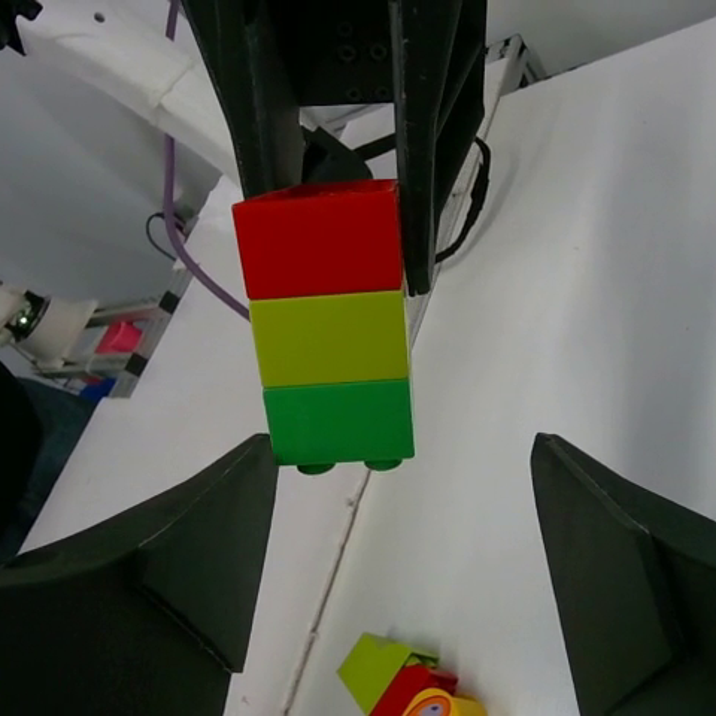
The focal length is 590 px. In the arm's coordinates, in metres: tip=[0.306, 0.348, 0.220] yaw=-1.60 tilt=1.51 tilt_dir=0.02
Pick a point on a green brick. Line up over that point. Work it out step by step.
Green brick: at (346, 421)
Where the gripper would land: (404, 450)
Offset right in the image ≈ 0.003 m
Offset up in the image ≈ -0.005 m, ignoring height (the point only appears above the landing spot because of the viewpoint)
Image right, in the arm's axes = (cos(yaw), sin(yaw)) = (cos(-1.60), sin(-1.60)) = (-0.029, -1.000)
Image up, in the arm's axes = (-sin(yaw), cos(yaw)) = (1.000, -0.029)
Move = offset right × image right + offset up × image up = 0.003 × (-0.029, -1.000) + (-0.005) × (1.000, -0.029) = (-0.005, -0.003) m
New position = tip + move = (0.306, 0.348) + (-0.005, -0.003) = (0.301, 0.345) m
Distance to move = √((-0.005)² + (-0.003)²) = 0.006 m
Already lined up (within 0.02 m)? 0.006 < 0.02, so yes
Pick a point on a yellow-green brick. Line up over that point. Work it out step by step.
Yellow-green brick: at (346, 336)
Where the gripper would land: (404, 450)
Offset right in the image ≈ 0.013 m, ignoring height (the point only appears left of the landing spot because of the viewpoint)
Offset up in the image ≈ 0.006 m
Image right, in the arm's axes = (cos(yaw), sin(yaw)) = (cos(-1.60), sin(-1.60)) = (-0.029, -1.000)
Image up, in the arm's axes = (-sin(yaw), cos(yaw)) = (1.000, -0.029)
Move = offset right × image right + offset up × image up = 0.013 × (-0.029, -1.000) + 0.006 × (1.000, -0.029) = (0.006, -0.013) m
New position = tip + move = (0.306, 0.348) + (0.006, -0.013) = (0.312, 0.335) m
Distance to move = √(0.006² + (-0.013)²) = 0.014 m
Already lined up (within 0.02 m)? 0.014 < 0.02, so yes
